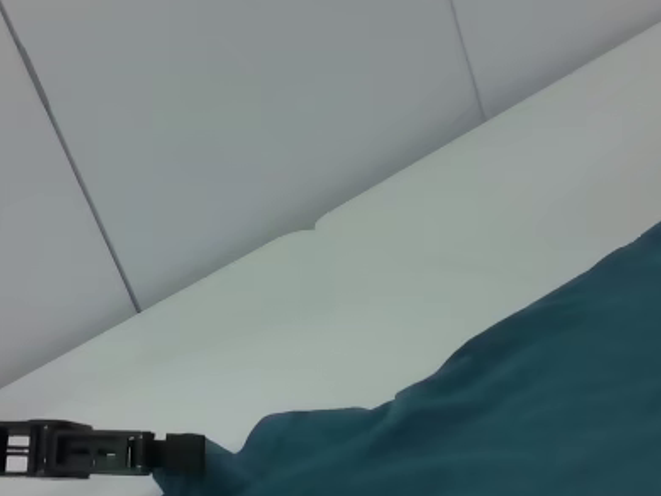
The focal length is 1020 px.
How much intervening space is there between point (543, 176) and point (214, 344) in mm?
281

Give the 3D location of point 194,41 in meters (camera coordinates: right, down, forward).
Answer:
(-0.110, -0.167, 0.827)

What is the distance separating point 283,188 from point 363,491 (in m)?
0.46

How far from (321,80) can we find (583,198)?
27.4 centimetres

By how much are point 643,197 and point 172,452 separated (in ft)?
1.22

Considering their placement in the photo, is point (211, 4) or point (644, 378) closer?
point (644, 378)

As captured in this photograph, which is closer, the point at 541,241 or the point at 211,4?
the point at 541,241

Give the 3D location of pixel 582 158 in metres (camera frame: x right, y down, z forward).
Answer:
(0.190, -0.068, 0.796)

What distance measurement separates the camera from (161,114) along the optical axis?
32.48 inches

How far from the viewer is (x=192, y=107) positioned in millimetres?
837

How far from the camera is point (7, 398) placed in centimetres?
75.5

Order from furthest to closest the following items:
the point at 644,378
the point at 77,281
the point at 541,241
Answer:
the point at 77,281 → the point at 541,241 → the point at 644,378

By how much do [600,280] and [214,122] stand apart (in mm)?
377

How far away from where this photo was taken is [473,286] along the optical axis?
0.65m

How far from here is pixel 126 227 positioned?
827 mm

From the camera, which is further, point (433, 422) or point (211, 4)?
point (211, 4)

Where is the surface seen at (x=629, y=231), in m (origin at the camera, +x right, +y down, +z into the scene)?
(0.185, -0.010, 0.653)

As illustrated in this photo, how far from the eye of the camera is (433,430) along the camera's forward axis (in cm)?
50.3

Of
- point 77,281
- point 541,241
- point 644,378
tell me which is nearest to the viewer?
point 644,378

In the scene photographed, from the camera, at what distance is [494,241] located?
2.331 feet

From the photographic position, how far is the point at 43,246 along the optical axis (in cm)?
79.5

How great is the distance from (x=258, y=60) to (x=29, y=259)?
0.25 metres

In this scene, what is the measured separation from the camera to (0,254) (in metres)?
0.78
